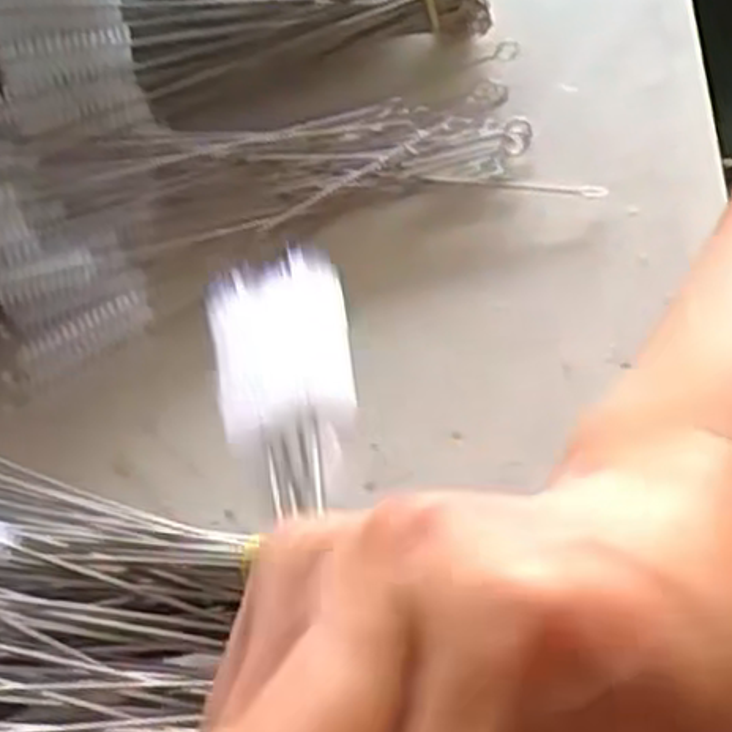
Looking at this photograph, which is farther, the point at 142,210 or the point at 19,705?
the point at 142,210

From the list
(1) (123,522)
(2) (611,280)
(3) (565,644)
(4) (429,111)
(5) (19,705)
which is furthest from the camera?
(4) (429,111)

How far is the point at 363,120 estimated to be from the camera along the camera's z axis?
442 millimetres

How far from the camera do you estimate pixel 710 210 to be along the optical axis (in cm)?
40.9

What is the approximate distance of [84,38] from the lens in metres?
0.424

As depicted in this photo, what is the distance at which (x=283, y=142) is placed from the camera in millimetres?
441

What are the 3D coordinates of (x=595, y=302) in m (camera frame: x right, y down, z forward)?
(0.082, -0.023, 0.393)

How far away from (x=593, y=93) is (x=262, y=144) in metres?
0.139

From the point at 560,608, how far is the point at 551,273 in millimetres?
293

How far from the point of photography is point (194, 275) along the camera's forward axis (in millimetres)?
418

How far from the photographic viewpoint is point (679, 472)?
0.588ft

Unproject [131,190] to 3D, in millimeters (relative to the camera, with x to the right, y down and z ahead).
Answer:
(-90, -67, 429)

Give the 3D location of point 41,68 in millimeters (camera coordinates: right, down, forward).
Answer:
(-122, -112, 422)

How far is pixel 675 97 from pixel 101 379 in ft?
0.829

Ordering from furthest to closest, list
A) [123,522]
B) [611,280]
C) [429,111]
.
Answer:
[429,111] → [611,280] → [123,522]

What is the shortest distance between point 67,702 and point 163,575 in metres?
0.042

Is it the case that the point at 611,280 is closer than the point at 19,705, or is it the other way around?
the point at 19,705

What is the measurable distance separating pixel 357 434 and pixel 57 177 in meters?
0.153

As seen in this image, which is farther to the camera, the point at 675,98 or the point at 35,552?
the point at 675,98

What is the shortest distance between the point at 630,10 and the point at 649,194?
4.36 inches

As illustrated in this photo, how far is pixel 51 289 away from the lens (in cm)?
41.0

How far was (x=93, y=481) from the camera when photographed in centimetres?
39.7

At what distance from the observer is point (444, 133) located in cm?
43.7
